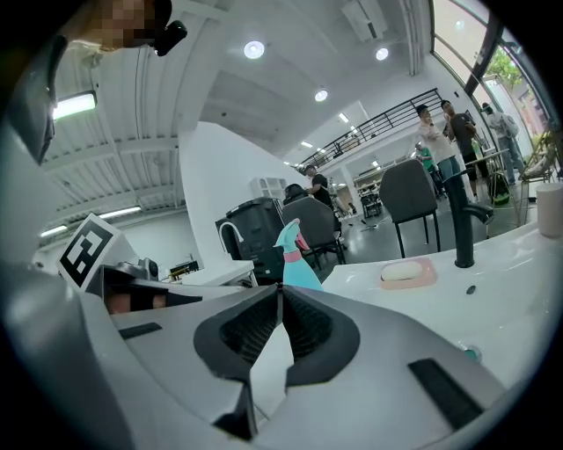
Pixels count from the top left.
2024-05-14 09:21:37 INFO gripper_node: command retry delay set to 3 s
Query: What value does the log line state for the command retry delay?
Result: 3 s
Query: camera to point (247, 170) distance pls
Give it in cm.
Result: 295 centimetres.
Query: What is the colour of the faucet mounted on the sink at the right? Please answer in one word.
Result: Black
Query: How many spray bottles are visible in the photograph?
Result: There is one spray bottle visible.
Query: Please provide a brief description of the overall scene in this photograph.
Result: The photograph is a wide-angle view from a gripper, whose jaws fill the lower part of the frame, facing a white sink with cleaning and washing items around it. Beyond it lies a large, bright indoor space with chairs, several people and tall windows on the right. The ceiling is fitted with numerous lights.
